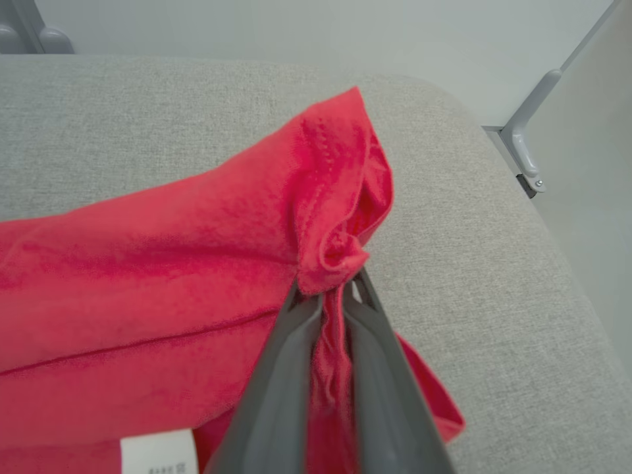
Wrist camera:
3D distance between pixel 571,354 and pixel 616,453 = 5.5 cm.
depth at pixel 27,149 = 19.3 cm.
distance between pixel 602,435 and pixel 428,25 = 62.1 cm.
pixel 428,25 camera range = 56.2 cm.
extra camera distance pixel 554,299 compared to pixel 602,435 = 4.4 cm.
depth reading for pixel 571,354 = 19.6 cm.
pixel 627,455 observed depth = 16.9 cm.
